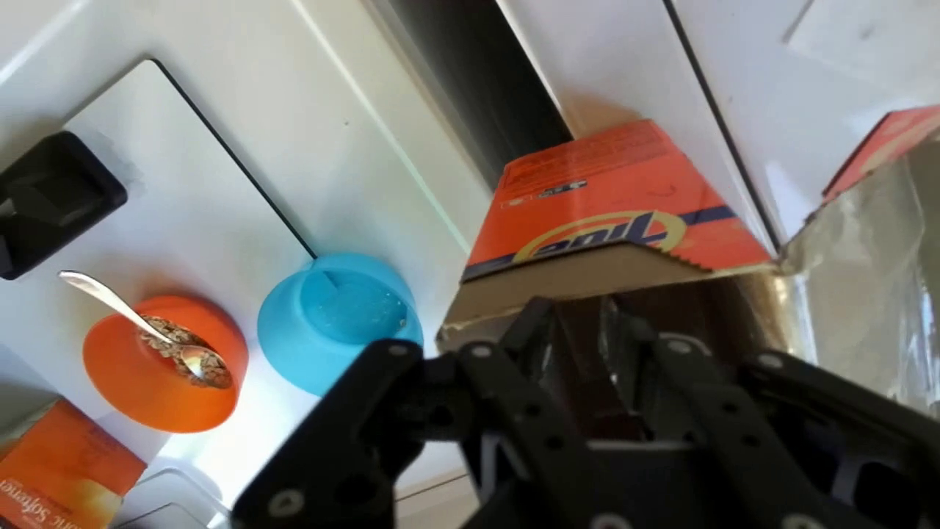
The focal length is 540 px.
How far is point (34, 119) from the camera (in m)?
0.383
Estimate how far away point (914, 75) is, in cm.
31.8
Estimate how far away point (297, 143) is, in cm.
37.5
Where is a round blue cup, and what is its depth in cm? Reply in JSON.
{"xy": [341, 306], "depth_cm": 43.5}
